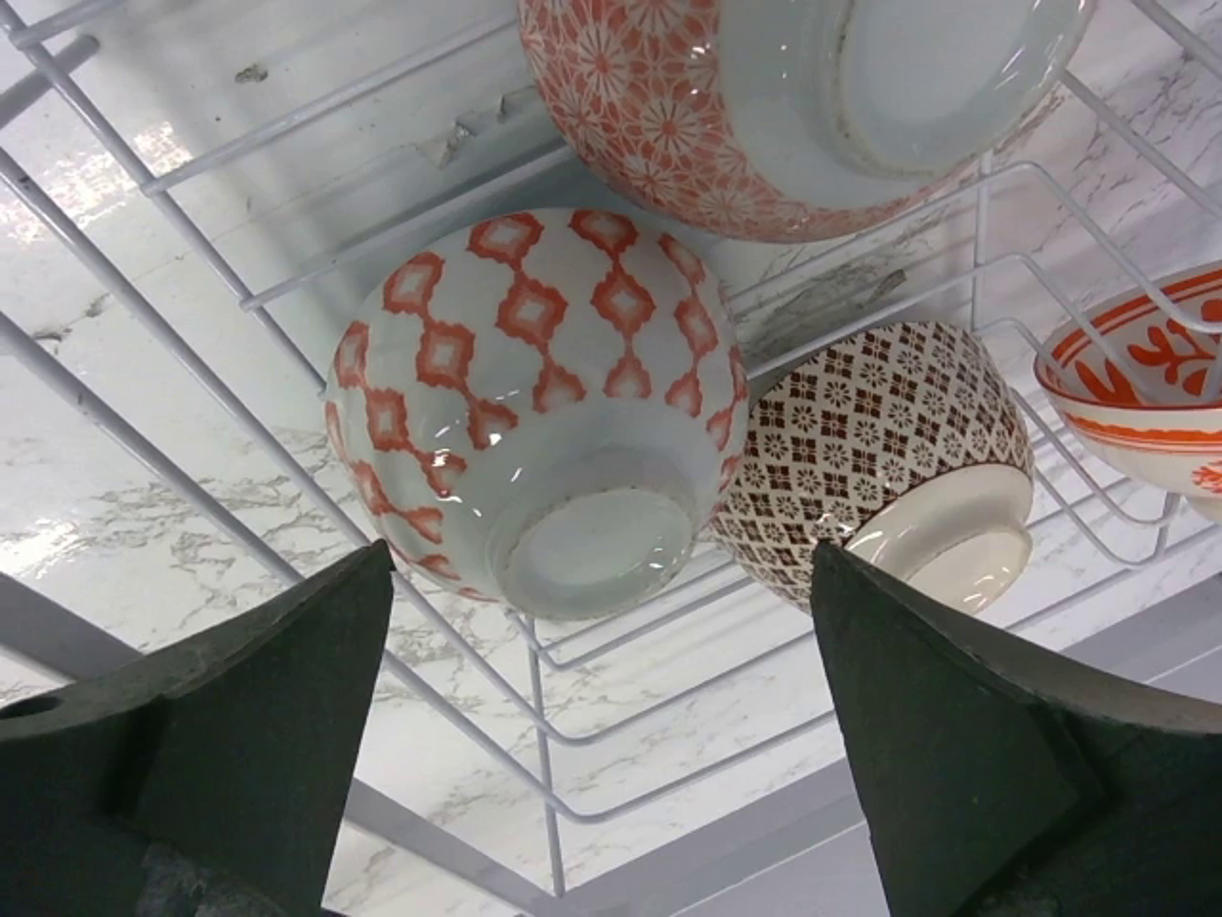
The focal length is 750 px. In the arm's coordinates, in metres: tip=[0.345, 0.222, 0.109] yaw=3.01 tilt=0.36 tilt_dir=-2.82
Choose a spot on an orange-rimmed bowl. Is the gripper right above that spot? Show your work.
Orange-rimmed bowl: pixel (1146, 373)
Spot straight below the gripper: (567, 496)
Offset right in the image ~ 0.217 m
Offset up in the image ~ -0.033 m, ignoring height (the point only appears above the landing spot because of the viewpoint)
Image right, in the arm's axes = (cos(yaw), sin(yaw)) = (cos(3.01), sin(3.01)) = (-0.991, 0.131)
Image up, in the arm's axes = (-sin(yaw), cos(yaw)) = (-0.131, -0.991)
Move = offset right * image right + offset up * image up = 0.217 * (-0.991, 0.131) + (-0.033) * (-0.131, -0.991) = (-0.211, 0.061) m
Goal = tip + move = (0.345, 0.222) + (-0.211, 0.061) = (0.134, 0.283) m
Distance to move = sqrt((-0.211)**2 + 0.061**2) = 0.220 m
Lined up (within 0.02 m)? 0.220 >= 0.02, so no
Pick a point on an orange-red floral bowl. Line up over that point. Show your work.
Orange-red floral bowl: pixel (755, 96)
Spot straight below the gripper: (567, 496)
Offset right in the image ~ 0.034 m
Offset up in the image ~ 0.079 m
Image right, in the arm's axes = (cos(yaw), sin(yaw)) = (cos(3.01), sin(3.01)) = (-0.991, 0.131)
Image up, in the arm's axes = (-sin(yaw), cos(yaw)) = (-0.131, -0.991)
Move = offset right * image right + offset up * image up = 0.034 * (-0.991, 0.131) + 0.079 * (-0.131, -0.991) = (-0.044, -0.074) m
Goal = tip + move = (0.345, 0.222) + (-0.044, -0.074) = (0.301, 0.148) m
Distance to move = sqrt((-0.044)**2 + (-0.074)**2) = 0.086 m
Lined up before moving (within 0.02 m)? 0.086 >= 0.02, so no
